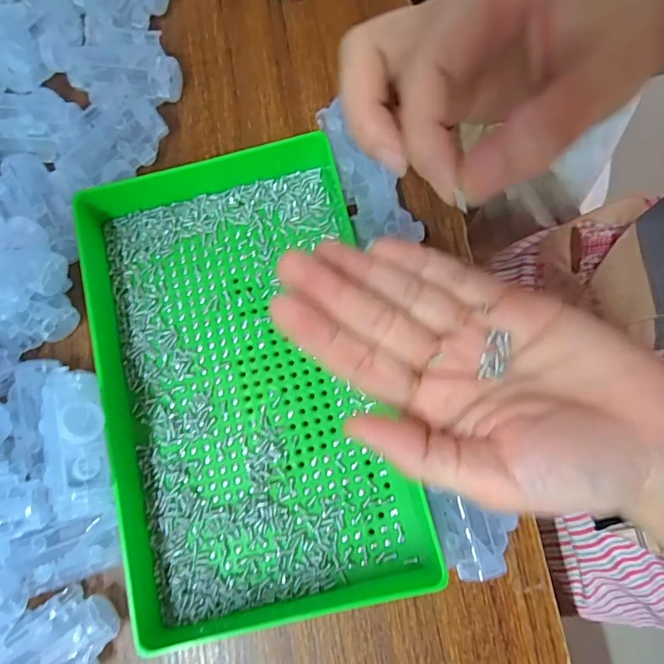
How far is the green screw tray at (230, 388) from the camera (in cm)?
24.6
